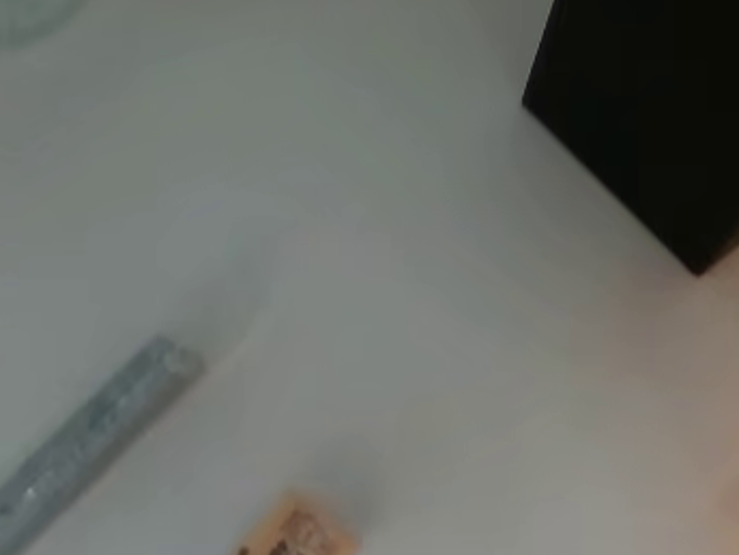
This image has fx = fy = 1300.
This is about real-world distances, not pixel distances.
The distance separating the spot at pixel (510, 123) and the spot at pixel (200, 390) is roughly 11.4 centimetres.
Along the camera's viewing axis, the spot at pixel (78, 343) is 33.1 centimetres out.
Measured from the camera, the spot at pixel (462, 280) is 34.5 centimetres away.
